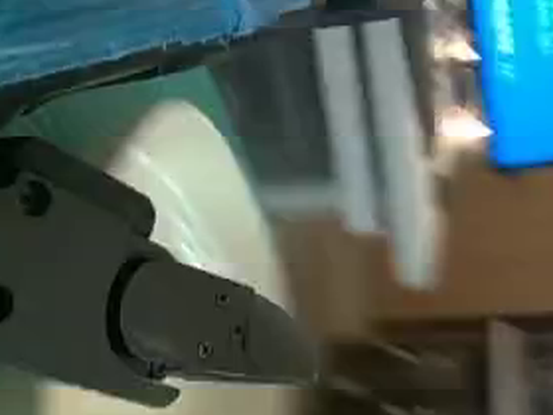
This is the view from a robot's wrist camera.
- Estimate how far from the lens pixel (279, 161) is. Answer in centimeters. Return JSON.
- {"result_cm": 171.0}
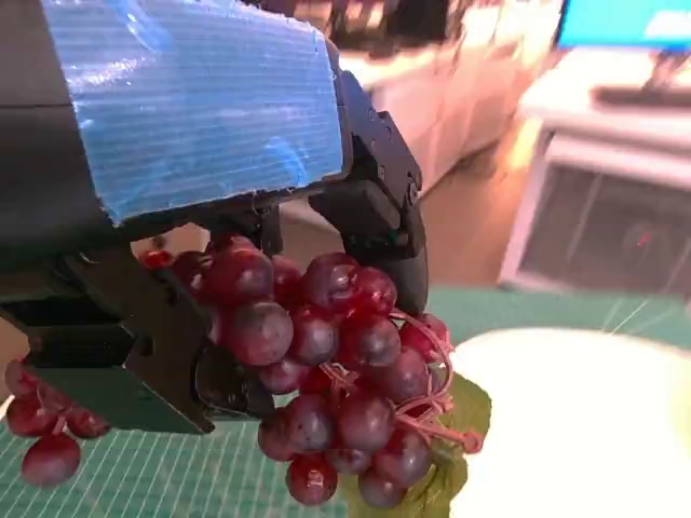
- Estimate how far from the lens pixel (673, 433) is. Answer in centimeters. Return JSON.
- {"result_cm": 30.8}
